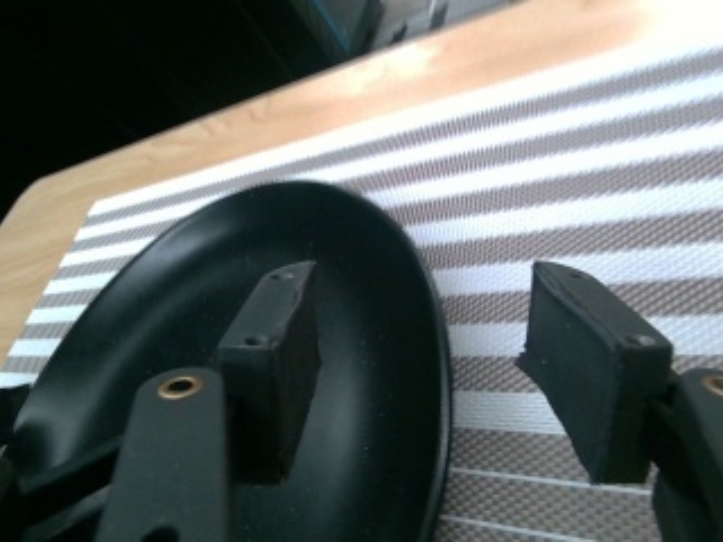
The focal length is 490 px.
Prompt: Along the viewing direction, how far away is the plate at <188, 294>? Reply in plain English. (Use "can't see it" if it's out of view.)
Response: 9.2 inches, roughly.

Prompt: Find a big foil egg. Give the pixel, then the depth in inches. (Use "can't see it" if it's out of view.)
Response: can't see it

